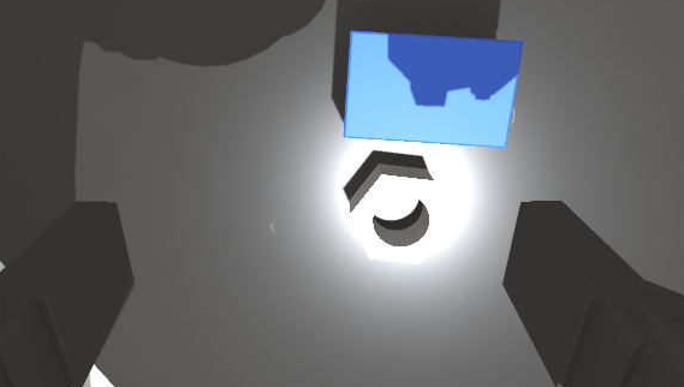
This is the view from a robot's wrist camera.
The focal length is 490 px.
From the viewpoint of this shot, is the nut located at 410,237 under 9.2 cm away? no
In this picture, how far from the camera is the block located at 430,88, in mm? 183
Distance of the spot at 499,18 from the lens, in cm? 20.8
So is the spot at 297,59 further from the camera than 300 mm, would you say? no
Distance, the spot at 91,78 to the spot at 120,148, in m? 0.033
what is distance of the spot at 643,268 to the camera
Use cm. 23.9
